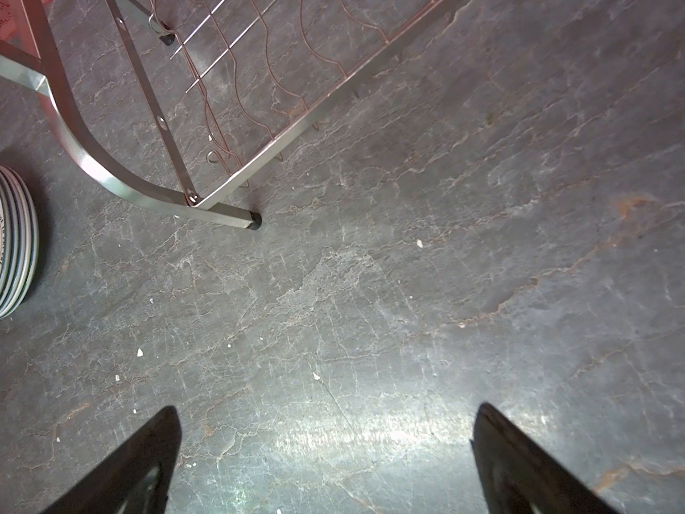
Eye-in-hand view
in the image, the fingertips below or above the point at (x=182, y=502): above
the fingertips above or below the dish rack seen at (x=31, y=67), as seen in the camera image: below
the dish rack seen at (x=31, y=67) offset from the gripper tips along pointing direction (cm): 12
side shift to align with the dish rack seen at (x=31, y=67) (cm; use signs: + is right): -16
